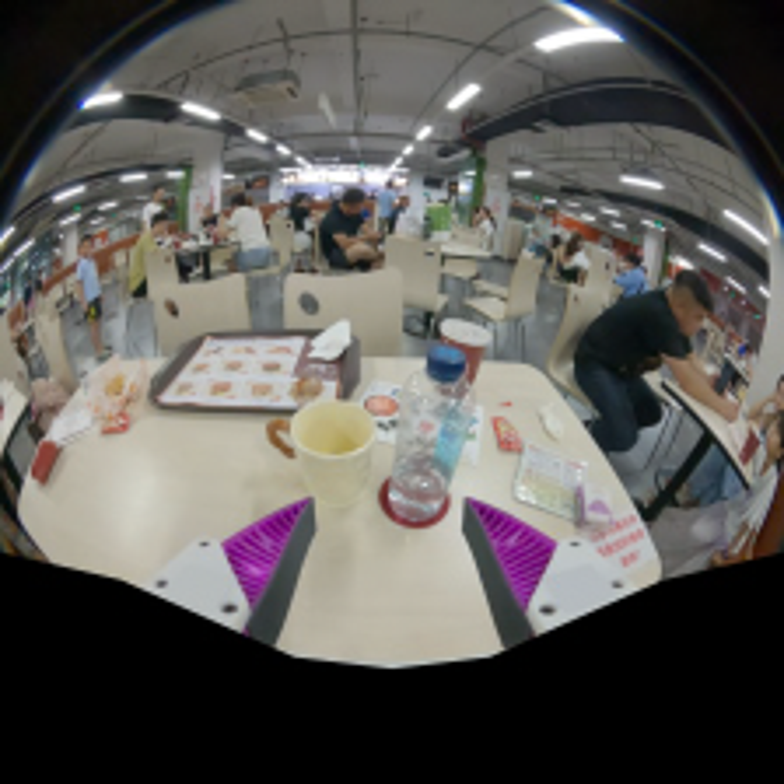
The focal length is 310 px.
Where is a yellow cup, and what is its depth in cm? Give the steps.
Pixel: (334, 442)
Edges: (320, 404), (320, 502)
Size in the image = 502 - 404 = 98 px
Physical size ≈ 11.4 cm
Distance = focal length * physical size / size in the image = 310 * 11.4 / 98 = 36.1 cm
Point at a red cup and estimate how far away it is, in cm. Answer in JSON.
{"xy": [470, 337], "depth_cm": 48.2}
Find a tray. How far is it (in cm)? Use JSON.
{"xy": [348, 372], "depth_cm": 52.9}
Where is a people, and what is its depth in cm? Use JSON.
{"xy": [631, 337], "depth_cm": 89.8}
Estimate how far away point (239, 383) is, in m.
0.519
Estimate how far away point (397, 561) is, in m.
0.290
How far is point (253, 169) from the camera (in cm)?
504.9
